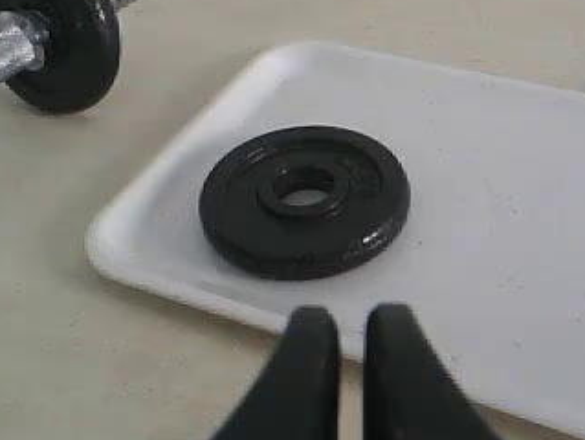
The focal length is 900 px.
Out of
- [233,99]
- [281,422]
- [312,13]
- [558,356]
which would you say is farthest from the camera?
[312,13]

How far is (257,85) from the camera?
0.49m

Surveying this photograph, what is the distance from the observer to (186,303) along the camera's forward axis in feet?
1.21

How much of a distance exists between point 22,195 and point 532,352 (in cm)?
24.5

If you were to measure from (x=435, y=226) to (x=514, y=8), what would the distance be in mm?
210

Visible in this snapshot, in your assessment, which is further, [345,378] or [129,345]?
[129,345]

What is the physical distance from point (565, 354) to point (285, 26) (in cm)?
28.6

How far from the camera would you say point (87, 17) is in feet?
1.45

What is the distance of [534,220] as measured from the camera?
390mm

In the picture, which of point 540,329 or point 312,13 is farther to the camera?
point 312,13

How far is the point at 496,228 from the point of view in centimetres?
38.8

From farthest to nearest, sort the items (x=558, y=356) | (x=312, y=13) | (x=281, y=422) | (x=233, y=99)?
1. (x=312, y=13)
2. (x=233, y=99)
3. (x=558, y=356)
4. (x=281, y=422)

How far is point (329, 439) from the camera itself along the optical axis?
0.09 metres

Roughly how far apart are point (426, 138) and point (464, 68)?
0.236 feet

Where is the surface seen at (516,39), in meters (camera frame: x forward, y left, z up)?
(0.509, -0.130, 0.104)

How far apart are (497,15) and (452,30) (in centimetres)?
3.3

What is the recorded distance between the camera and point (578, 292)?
0.36 meters

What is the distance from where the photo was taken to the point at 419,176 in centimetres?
41.9

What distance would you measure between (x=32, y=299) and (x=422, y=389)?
1.028ft

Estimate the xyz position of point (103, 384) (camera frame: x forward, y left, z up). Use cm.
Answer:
(34.7, 6.8, -5.9)

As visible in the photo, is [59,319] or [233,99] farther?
[233,99]

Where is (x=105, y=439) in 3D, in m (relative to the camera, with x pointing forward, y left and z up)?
(0.328, 0.064, -0.075)

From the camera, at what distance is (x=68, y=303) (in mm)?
380
